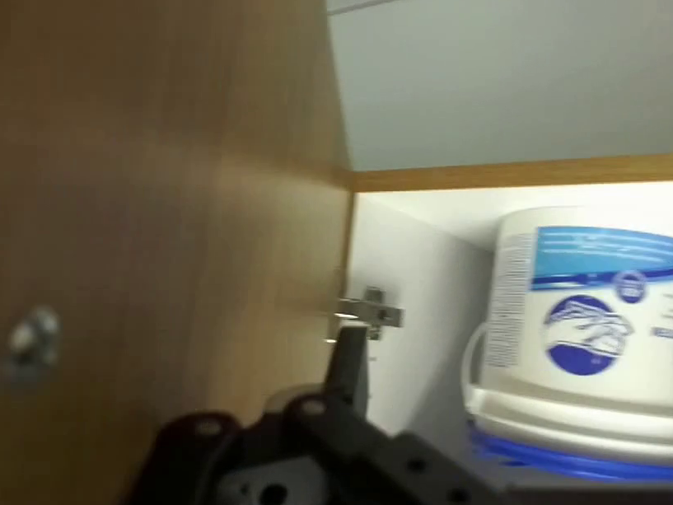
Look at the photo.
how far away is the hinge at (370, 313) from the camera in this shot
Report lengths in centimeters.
It's roughly 49.2 centimeters from the lens.
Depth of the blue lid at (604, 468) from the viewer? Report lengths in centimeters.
Approximately 38.9 centimeters.
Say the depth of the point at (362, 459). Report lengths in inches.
I'd estimate 3.6 inches.
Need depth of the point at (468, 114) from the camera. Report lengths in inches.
Depth: 32.9 inches.
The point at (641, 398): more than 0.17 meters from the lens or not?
yes
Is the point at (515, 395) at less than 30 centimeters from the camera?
no
